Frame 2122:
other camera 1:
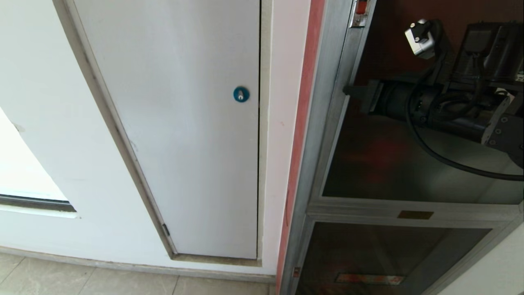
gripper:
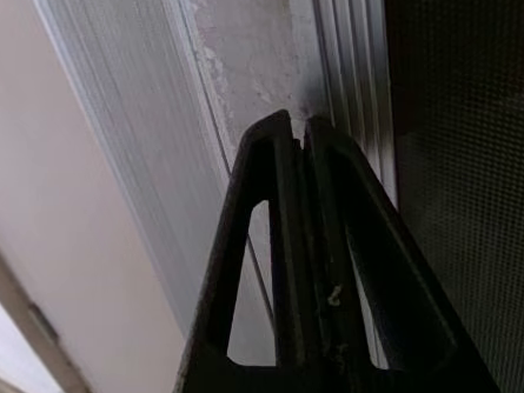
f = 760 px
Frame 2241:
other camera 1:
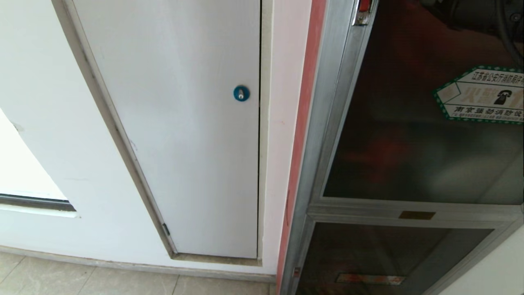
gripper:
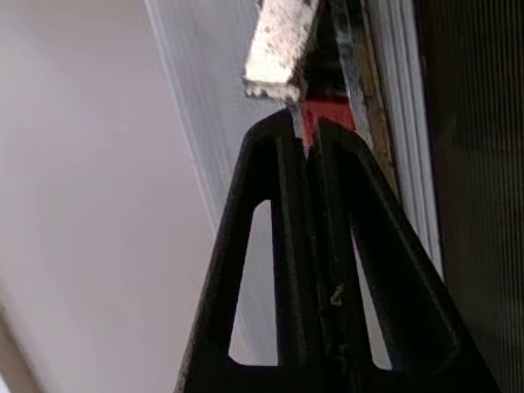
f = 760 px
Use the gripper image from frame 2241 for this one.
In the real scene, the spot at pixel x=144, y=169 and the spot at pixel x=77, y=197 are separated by 0.112 meters, point to point.
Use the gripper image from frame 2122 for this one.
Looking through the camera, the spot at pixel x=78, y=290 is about 0.922 meters away.
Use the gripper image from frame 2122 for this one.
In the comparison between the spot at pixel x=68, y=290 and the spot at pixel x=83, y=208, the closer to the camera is the spot at pixel x=83, y=208.
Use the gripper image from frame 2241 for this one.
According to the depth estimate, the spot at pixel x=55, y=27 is 0.559 meters from the camera.
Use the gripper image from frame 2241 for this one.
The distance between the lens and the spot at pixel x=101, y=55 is 0.547 meters.
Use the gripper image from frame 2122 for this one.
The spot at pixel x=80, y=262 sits 0.844 meters from the camera.
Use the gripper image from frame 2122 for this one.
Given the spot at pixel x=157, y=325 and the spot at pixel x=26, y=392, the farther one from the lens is the spot at pixel x=26, y=392.
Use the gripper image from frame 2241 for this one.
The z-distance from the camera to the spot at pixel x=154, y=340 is 0.747 meters.
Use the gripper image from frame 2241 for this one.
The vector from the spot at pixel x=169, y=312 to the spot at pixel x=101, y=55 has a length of 0.264 meters.
